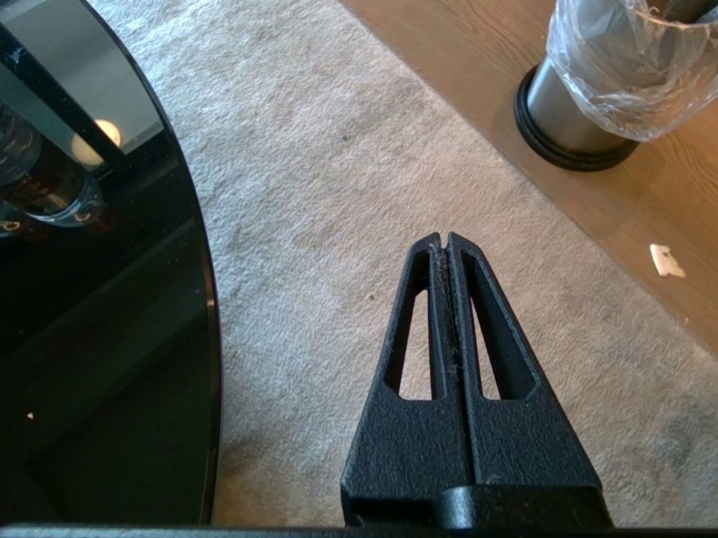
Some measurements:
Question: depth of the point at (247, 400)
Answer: 70.7 centimetres

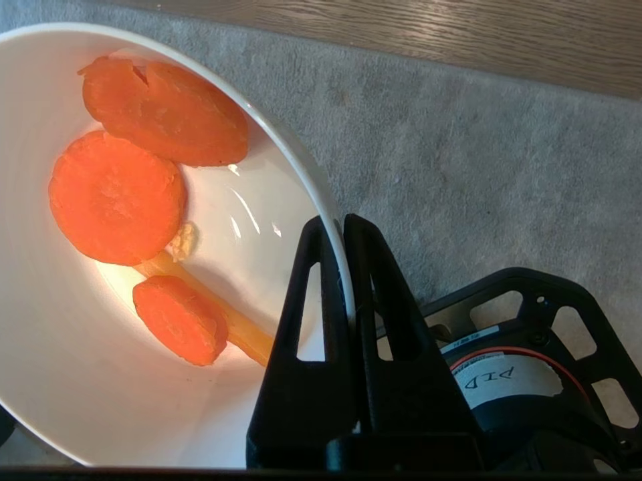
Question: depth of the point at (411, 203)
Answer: 75.8 centimetres

